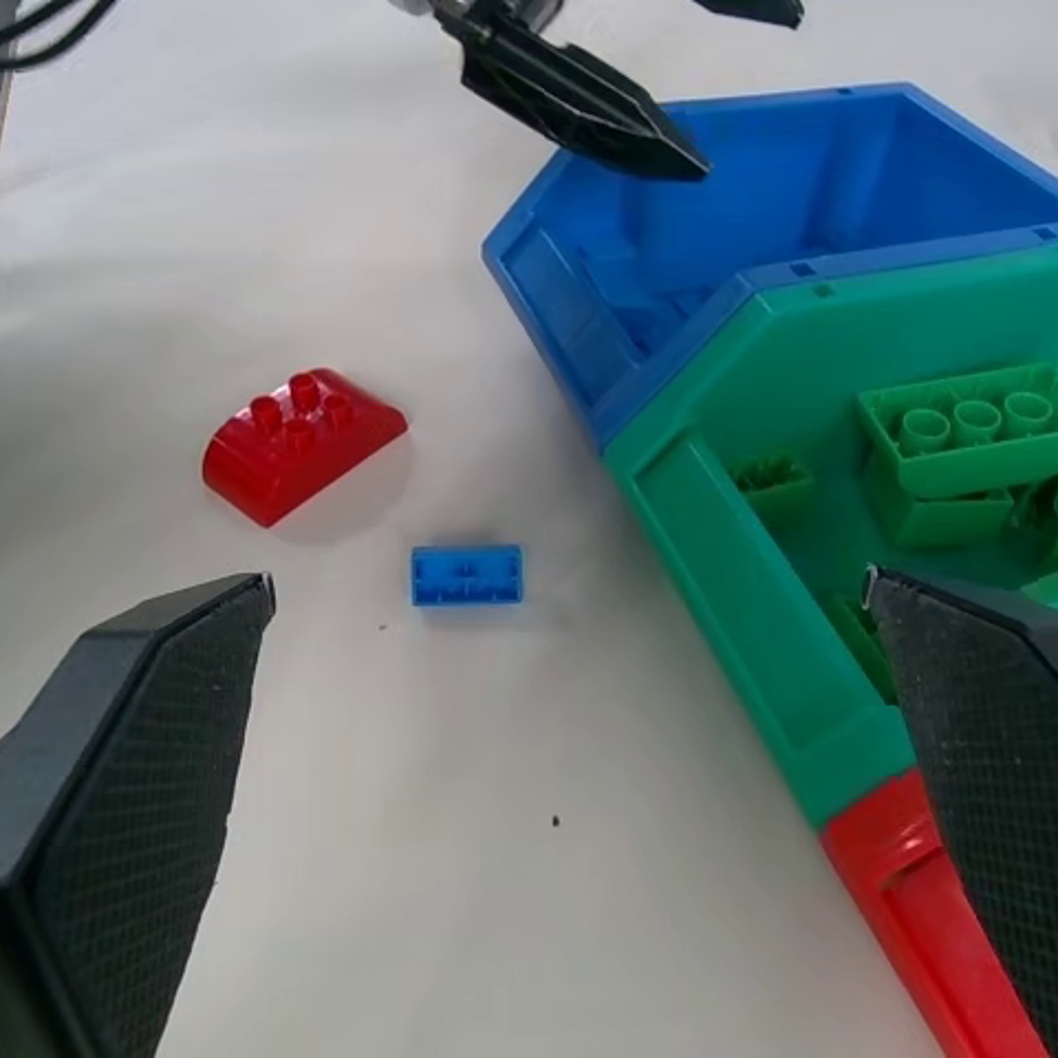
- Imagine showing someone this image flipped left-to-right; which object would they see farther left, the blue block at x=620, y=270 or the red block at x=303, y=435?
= the blue block
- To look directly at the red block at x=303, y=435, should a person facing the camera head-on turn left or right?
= right
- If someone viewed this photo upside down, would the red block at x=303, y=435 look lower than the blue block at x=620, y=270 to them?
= no
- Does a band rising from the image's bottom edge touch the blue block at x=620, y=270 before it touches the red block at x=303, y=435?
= no
